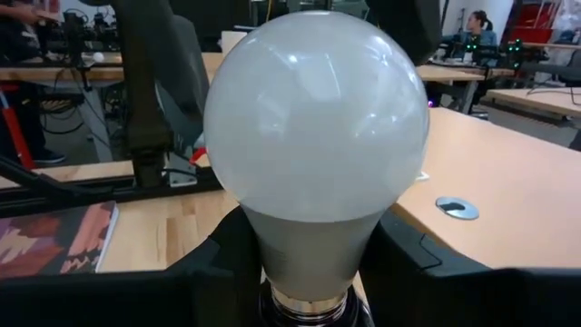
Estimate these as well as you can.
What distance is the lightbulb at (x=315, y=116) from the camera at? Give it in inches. 2.3
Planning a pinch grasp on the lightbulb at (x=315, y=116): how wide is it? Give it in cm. 5.0
